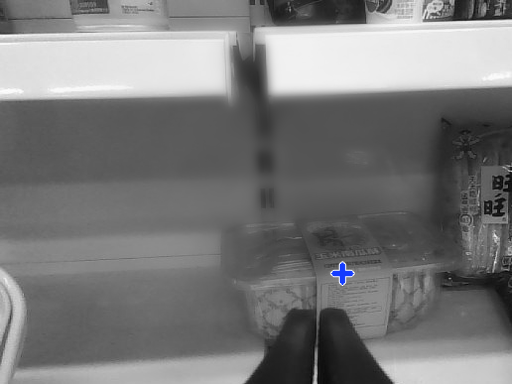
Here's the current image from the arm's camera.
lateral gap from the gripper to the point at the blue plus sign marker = Right by 27 mm.
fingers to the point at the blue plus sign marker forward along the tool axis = 310 mm.
